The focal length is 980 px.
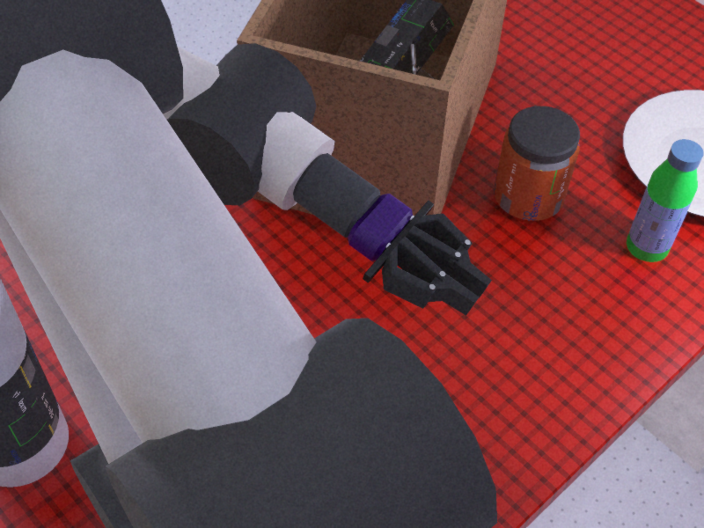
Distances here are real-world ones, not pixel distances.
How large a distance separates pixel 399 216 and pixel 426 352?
24.2 cm

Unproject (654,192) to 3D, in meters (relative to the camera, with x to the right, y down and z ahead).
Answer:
(0.294, -0.070, 0.957)

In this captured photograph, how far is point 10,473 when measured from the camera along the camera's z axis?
0.846 metres

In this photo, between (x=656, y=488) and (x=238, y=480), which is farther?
(x=656, y=488)

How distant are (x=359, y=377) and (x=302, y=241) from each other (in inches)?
26.05

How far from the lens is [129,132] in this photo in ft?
1.355

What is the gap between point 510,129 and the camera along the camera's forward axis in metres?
0.994

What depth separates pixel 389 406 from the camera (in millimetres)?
372

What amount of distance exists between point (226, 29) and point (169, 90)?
222.7cm

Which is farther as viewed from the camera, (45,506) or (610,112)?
(610,112)

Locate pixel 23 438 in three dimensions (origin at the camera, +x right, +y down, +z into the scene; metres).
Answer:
(-0.272, 0.145, 0.814)

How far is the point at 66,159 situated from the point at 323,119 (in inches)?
21.69

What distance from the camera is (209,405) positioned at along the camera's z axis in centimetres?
37.6

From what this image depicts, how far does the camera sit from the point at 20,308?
979 mm

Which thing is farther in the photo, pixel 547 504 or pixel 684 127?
pixel 684 127

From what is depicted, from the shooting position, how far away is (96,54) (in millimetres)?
427

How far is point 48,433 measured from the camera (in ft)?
2.768
